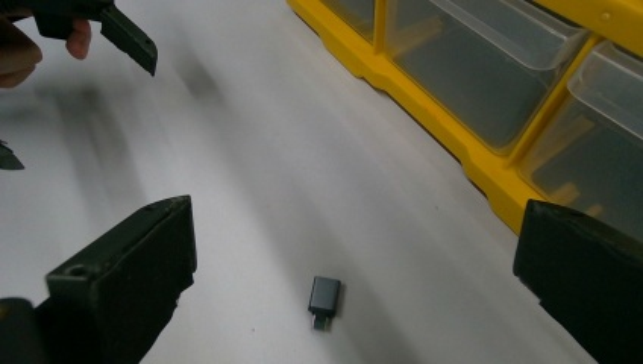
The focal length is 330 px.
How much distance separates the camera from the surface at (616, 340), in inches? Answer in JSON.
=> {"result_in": 2.6}
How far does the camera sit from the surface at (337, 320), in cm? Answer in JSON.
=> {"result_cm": 17.5}
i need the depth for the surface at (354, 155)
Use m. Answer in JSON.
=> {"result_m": 0.229}
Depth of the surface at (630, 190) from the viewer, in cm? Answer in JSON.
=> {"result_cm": 13.4}
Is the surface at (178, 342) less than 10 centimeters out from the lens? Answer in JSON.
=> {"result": false}
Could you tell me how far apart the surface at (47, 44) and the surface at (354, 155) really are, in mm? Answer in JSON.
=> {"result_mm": 337}
